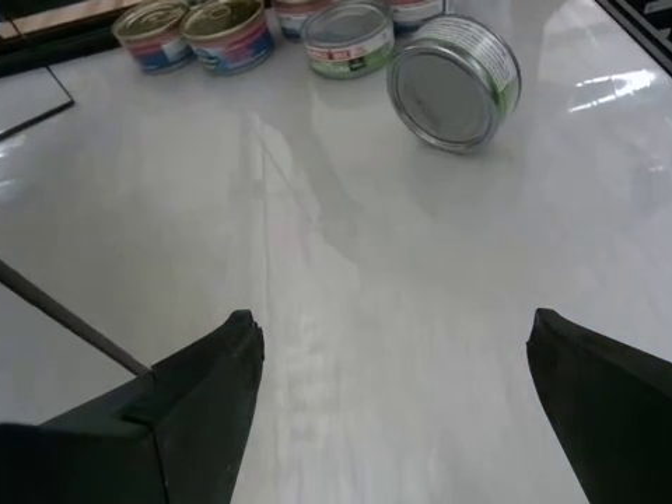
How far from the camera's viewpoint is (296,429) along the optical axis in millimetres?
234

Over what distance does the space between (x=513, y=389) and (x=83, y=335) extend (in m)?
0.199

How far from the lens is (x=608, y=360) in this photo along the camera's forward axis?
0.075m

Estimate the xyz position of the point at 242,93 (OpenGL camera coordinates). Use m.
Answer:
(-0.089, 0.153, -0.441)

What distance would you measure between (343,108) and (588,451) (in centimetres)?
35.3

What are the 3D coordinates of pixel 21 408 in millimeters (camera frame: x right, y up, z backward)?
(-190, -95, -278)

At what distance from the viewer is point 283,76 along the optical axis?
444mm

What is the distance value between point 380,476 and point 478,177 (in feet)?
0.666

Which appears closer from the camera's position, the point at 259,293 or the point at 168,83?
the point at 259,293

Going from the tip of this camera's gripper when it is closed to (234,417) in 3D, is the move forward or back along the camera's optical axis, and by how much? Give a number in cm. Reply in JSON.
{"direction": "back", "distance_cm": 2.2}

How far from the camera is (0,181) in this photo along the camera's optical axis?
0.439m

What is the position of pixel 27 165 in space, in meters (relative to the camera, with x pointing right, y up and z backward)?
(-0.297, 0.083, -0.446)

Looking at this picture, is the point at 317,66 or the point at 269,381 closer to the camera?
the point at 269,381

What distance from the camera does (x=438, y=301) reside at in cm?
26.1

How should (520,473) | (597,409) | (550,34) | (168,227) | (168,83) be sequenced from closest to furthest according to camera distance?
1. (597,409)
2. (520,473)
3. (168,227)
4. (550,34)
5. (168,83)

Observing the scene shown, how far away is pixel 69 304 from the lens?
323 millimetres

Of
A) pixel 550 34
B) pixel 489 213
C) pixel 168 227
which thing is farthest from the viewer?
pixel 550 34

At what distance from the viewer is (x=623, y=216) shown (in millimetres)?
268

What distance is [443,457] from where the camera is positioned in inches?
8.27

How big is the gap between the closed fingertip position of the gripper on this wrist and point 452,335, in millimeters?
148

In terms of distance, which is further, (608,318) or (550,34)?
(550,34)

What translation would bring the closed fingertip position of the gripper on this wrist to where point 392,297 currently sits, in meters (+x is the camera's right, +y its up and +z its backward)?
(0.020, -0.007, -0.161)

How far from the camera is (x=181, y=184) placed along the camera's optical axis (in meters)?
0.377

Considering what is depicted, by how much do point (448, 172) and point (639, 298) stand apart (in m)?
0.144

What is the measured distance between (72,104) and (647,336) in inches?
22.06

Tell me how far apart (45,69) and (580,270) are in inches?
24.98

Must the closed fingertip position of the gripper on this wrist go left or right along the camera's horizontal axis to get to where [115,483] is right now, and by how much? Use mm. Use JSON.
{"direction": "left", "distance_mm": 40}
